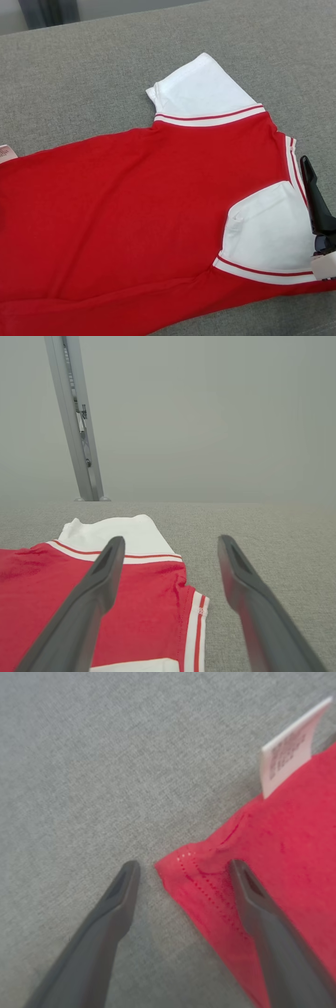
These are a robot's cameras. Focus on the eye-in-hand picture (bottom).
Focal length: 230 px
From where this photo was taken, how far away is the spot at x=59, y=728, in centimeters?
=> The depth is 14.0 centimeters.
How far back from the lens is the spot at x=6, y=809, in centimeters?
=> Close to 13.4 centimeters.
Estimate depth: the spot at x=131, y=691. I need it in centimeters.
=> The camera is 13.6 centimeters from the spot at x=131, y=691.
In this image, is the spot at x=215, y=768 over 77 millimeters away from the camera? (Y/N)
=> Y.
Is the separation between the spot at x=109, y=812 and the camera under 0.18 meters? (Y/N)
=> Y.
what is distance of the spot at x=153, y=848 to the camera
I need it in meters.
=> About 0.112 meters from the camera.
